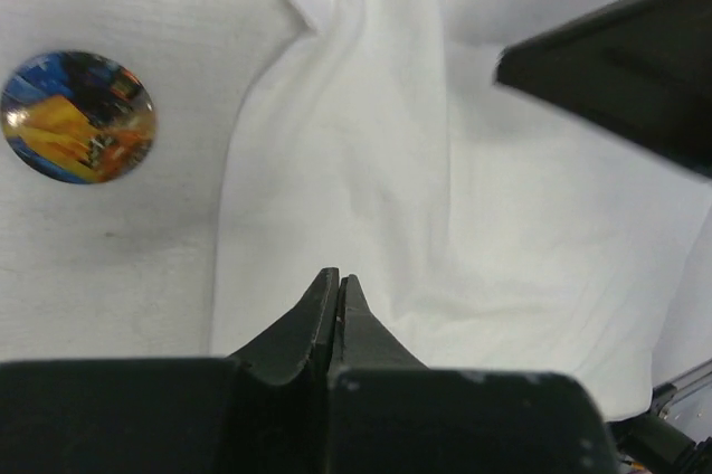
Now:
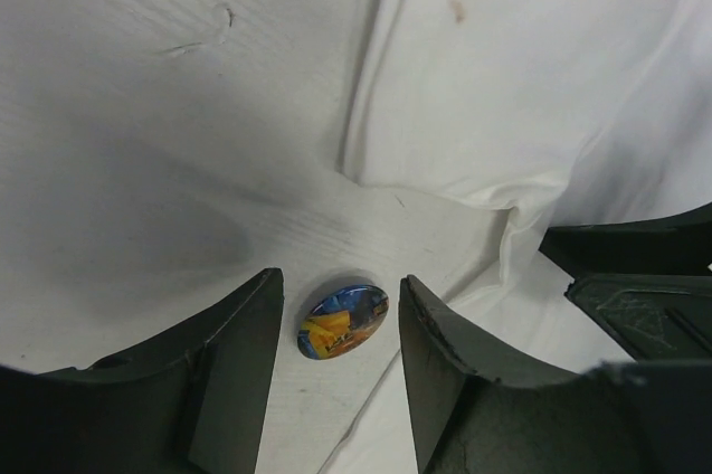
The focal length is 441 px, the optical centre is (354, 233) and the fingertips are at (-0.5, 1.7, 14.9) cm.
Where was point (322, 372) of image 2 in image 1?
[122, 206]
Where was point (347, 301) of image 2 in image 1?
[45, 80]
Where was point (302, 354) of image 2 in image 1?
[46, 176]
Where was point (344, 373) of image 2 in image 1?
[163, 204]
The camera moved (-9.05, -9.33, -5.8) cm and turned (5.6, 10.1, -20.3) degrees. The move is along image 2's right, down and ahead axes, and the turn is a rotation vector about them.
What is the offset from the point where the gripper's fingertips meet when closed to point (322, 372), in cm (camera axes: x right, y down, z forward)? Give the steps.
In image 1: (122, 206)
Lens distortion: small
Corrected for the turn = (122, 206) rotated by (-5.6, -10.1, 20.3) degrees = (36, 146)
Disparity in x = 36 − 322 = -286 px
Pixels from centre = 36 − 354 = -318 px
Depth = (focal length × move right − pixels from centre × move ahead) ÷ disparity = (441 × (-9.05) − (-318) × (-5.8)) ÷ (-286) = (-3991.05 − 1844.4) ÷ (-286) = -5835.45 ÷ (-286) = 20.4 cm
Right of the camera = (x − centre x) × depth ÷ focal length = (322 − 354) × 20.4 ÷ 441 = -1.5 cm
Down from the camera = (y − centre y) × depth ÷ focal length = (372 − 233) × 20.4 ÷ 441 = 6.4 cm
Offset = (right, down, depth) − fingertips = (-1.5, 6.4, 20.4) − (-0.5, 1.7, 14.9) = (-1.0, 4.7, 5.5) cm
Between the fingers? no
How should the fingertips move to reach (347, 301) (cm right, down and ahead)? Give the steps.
In image 1: (45, 80)
Lens distortion: small
Corrected for the turn = (45, 80) rotated by (-5.6, -10.1, 20.3) degrees = (8, -11)
Disparity in x = 8 − 347 = -339 px
Pixels from centre = 8 − 354 = -346 px
Depth = (focal length × move right − pixels from centre × move ahead) ÷ disparity = (441 × (-9.05) − (-346) × (-5.8)) ÷ (-339) = (-3991.05 − 2006.8) ÷ (-339) = -5997.85 ÷ (-339) = 17.7 cm
Right of the camera = (x − centre x) × depth ÷ focal length = (347 − 354) × 17.7 ÷ 441 = -0.3 cm
Down from the camera = (y − centre y) × depth ÷ focal length = (301 − 233) × 17.7 ÷ 441 = 2.7 cm
Offset = (right, down, depth) − fingertips = (-0.3, 2.7, 17.7) − (-0.5, 1.7, 14.9) = (0.2, 1.0, 2.8) cm
Between the fingers? no
